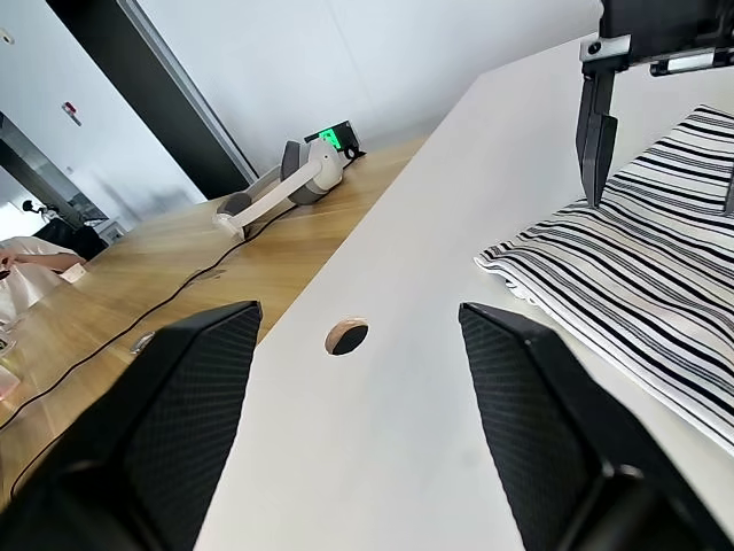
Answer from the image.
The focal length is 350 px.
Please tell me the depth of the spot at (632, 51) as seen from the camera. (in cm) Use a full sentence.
In camera coordinates, the spot at (632, 51) has a depth of 17.3 cm.
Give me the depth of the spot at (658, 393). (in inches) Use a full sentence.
The spot at (658, 393) lies at roughly 7.2 in from the camera.
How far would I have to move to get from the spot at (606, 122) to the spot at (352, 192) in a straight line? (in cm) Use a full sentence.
The straight-line distance between the spot at (606, 122) and the spot at (352, 192) is 49.4 cm.
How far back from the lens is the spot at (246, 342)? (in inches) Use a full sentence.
The distance from the camera to the spot at (246, 342) is 3.6 in.
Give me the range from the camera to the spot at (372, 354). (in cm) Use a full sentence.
From where the picture was taken, the spot at (372, 354) is about 31.2 cm away.
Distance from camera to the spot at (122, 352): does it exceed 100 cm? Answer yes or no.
No
